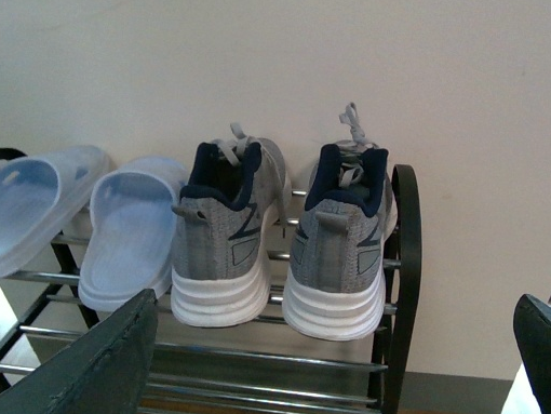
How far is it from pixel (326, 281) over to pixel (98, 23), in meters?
0.412 m
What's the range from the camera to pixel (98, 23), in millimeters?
518 mm
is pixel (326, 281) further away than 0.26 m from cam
yes
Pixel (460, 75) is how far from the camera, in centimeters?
47.8 cm
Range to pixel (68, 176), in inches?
19.3 in
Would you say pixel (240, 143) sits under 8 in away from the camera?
no
